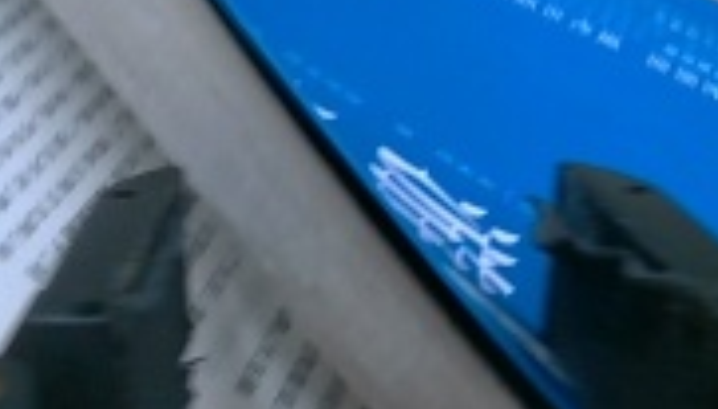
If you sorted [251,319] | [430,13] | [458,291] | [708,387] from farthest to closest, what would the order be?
[430,13] → [251,319] → [458,291] → [708,387]

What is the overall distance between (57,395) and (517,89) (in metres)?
0.12

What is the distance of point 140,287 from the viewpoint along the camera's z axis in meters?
0.08

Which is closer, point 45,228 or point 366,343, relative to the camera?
point 366,343

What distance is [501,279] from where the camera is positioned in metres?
0.11

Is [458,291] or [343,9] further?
[343,9]

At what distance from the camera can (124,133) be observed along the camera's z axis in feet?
0.57

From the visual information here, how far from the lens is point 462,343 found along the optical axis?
0.10 m

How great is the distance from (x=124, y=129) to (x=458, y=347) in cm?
10.0

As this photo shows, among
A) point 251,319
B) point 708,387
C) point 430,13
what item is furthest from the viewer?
point 430,13

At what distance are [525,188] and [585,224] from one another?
0.04 meters

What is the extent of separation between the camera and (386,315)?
0.12 m

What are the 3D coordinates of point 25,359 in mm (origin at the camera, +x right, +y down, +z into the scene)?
(-27, 13, 69)

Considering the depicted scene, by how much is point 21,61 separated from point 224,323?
7.4 centimetres

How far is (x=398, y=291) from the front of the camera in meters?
0.12

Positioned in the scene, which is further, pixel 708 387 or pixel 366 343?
pixel 366 343

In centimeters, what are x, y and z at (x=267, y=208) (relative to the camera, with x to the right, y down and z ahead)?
(-1.3, 0.1, 12.4)

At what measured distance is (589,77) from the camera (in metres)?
0.18

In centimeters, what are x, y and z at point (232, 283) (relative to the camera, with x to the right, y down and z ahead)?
(-2.3, 1.4, 15.6)

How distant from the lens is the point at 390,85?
151 millimetres

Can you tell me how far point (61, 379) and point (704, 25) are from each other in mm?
179

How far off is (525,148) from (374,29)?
37 mm

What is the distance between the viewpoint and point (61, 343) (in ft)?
0.23
